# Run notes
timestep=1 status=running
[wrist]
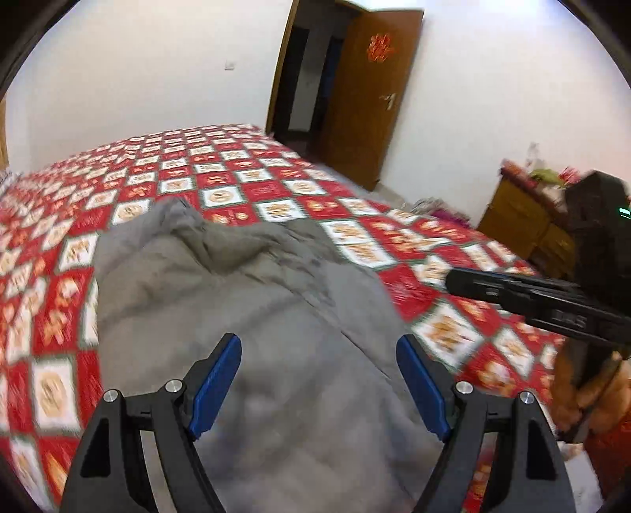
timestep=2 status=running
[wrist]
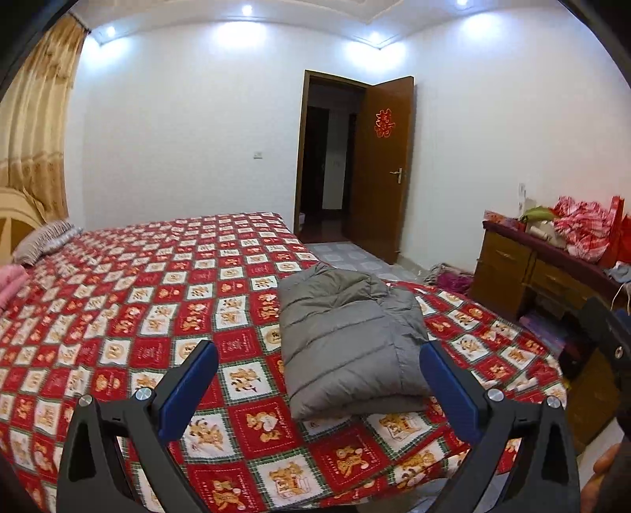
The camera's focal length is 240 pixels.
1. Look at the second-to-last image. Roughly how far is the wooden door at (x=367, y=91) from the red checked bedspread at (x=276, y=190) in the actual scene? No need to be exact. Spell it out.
eighty-one inches
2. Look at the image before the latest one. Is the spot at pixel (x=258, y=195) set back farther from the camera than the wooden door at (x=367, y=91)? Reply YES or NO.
NO
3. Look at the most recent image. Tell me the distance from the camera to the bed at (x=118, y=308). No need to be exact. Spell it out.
nineteen inches
